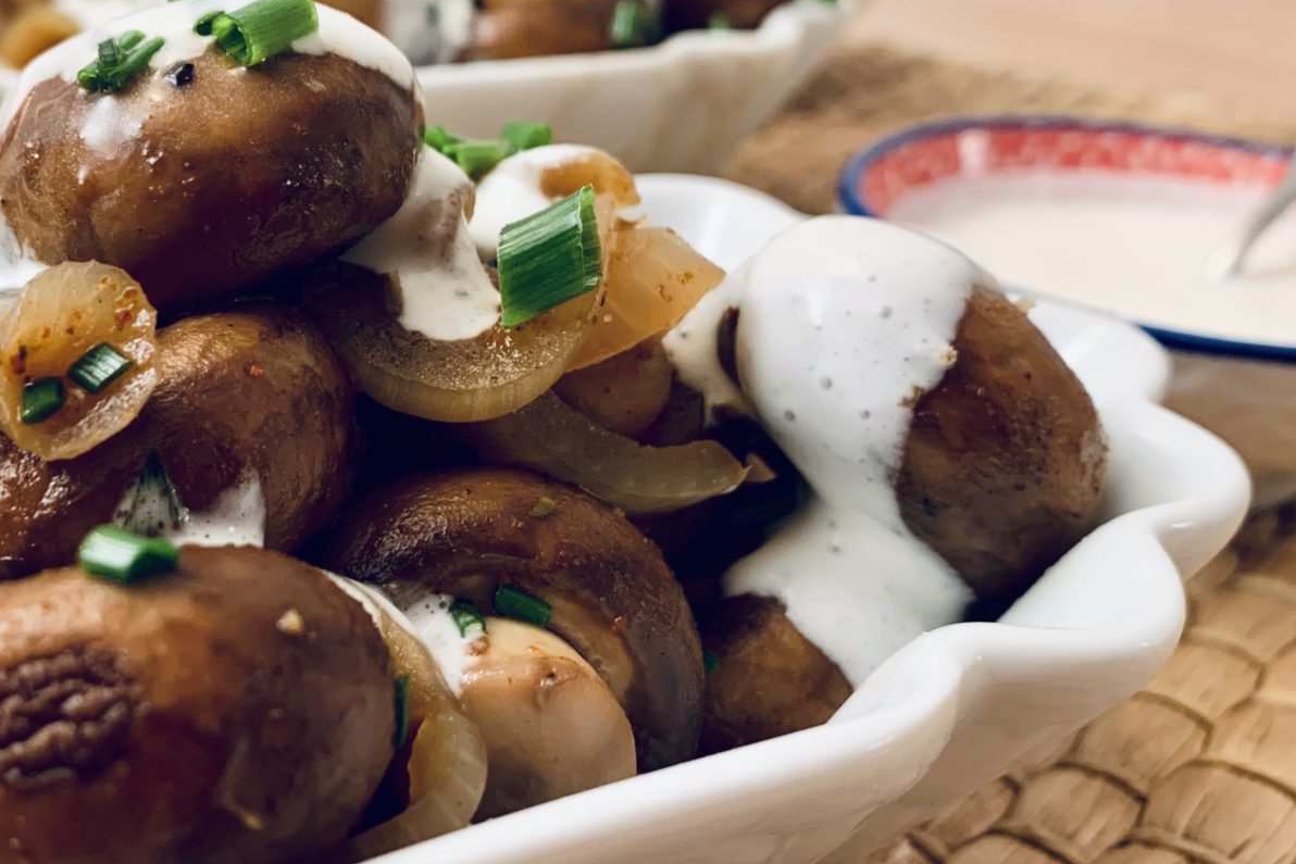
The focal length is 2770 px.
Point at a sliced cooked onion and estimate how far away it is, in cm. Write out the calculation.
Pixel: (608, 458)
Edges: (465, 427), (750, 480)
Size in pixels = √((750 − 465)² + (480 − 427)²) = 290 px
True size ≈ 2.9 cm
Depth = focal length × true size / size in pixels = 2770 × 2.9 / 290 = 27.7 cm
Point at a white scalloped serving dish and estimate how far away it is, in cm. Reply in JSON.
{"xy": [465, 100], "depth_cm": 37.0}
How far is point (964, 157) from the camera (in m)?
0.39
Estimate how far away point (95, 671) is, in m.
0.23
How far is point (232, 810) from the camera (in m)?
0.23
